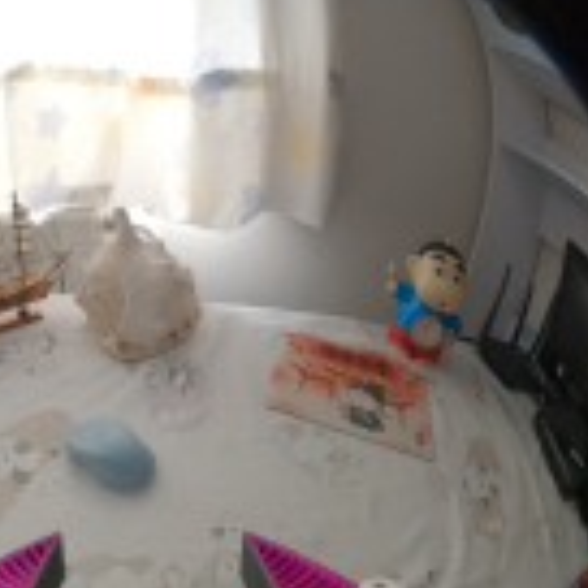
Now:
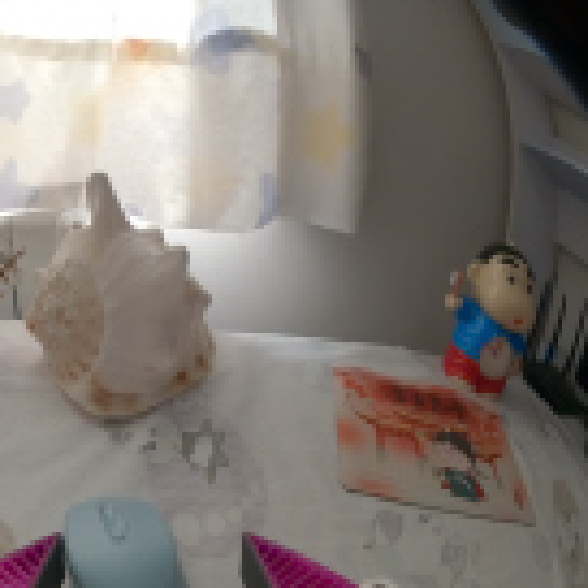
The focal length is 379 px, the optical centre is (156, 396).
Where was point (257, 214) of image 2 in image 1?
[239, 216]
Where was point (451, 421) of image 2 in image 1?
[372, 375]
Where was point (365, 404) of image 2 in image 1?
[300, 357]
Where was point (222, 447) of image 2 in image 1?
[192, 377]
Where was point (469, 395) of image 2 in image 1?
[400, 359]
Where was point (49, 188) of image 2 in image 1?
[85, 188]
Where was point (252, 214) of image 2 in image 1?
[235, 217]
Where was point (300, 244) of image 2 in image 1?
[282, 232]
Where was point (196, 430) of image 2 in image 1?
[178, 366]
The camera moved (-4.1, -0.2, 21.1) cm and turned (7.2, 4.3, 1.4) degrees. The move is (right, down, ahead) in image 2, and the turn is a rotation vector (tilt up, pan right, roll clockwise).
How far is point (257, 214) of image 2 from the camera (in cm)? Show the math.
Same point in image 1: (239, 216)
Lens distortion: too large to triangulate
Estimated depth ≈ 46.7 cm
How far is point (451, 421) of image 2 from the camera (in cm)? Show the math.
Same point in image 1: (372, 375)
Lens distortion: too large to triangulate
Estimated depth ≈ 33.1 cm
